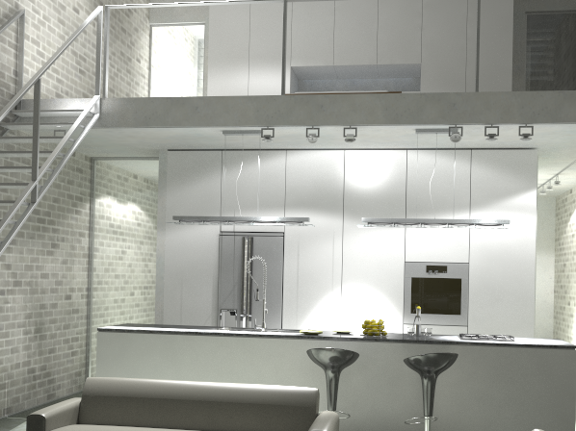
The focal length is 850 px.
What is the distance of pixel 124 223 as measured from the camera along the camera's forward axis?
1082 cm

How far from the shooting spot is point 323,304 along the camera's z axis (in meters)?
9.74

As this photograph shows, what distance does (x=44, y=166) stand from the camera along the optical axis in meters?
7.41

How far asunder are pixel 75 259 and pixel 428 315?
4307 millimetres

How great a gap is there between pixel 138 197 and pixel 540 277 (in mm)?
7617

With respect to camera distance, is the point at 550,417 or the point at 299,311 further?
the point at 299,311

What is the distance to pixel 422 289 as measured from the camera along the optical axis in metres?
9.60

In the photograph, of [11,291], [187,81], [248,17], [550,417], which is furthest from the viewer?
[187,81]

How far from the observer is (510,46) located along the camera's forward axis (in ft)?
38.6

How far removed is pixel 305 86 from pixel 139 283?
4.16 meters

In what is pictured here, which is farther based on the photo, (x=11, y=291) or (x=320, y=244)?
(x=320, y=244)

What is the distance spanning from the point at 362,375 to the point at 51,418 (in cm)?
302

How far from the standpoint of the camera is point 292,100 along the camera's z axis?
27.7 ft

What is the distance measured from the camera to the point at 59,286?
9.93 m

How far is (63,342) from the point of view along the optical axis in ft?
32.9

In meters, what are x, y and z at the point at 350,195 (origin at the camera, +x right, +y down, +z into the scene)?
(0.70, -0.22, 9.79)

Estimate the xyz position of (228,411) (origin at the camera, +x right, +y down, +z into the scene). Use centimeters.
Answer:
(-43, 143, 615)

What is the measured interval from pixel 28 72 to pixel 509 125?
499cm

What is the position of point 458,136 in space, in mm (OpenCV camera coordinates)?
(1605, -743, 8186)

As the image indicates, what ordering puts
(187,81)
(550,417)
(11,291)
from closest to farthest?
(550,417) < (11,291) < (187,81)

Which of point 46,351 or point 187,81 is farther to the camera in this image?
point 187,81

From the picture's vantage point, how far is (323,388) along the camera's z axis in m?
7.79

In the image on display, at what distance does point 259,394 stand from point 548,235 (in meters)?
10.0
